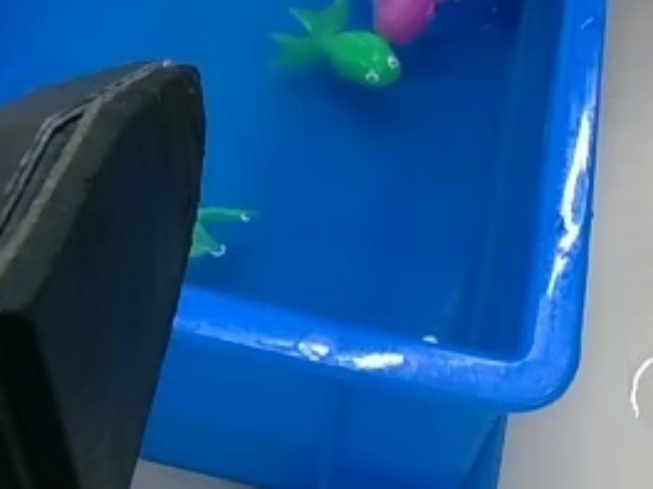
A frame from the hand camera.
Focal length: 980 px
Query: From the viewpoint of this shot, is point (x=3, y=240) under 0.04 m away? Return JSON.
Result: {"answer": false}
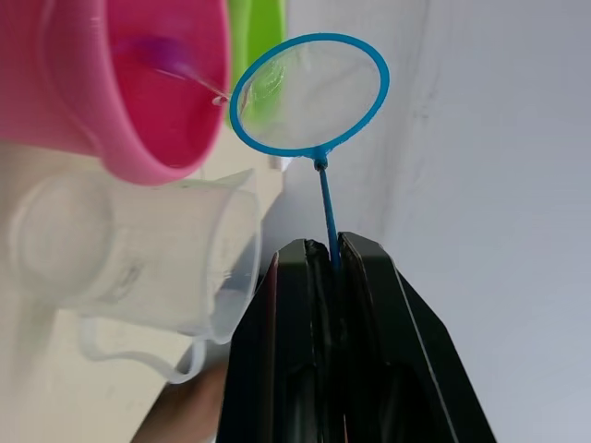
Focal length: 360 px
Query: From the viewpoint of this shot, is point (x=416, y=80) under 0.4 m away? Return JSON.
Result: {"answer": false}
